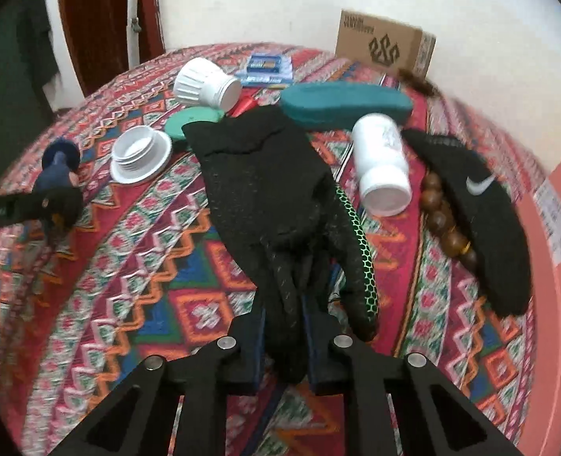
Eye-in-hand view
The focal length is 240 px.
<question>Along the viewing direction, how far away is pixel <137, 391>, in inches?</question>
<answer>2.0 inches</answer>
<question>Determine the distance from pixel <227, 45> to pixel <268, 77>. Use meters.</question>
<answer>0.292 meters</answer>
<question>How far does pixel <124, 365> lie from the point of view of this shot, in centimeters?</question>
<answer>10.8 centimeters</answer>
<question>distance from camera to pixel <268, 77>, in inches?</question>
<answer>11.9 inches</answer>
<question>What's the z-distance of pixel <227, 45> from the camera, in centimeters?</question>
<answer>45.4 centimeters</answer>
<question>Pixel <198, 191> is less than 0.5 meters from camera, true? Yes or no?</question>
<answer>yes</answer>
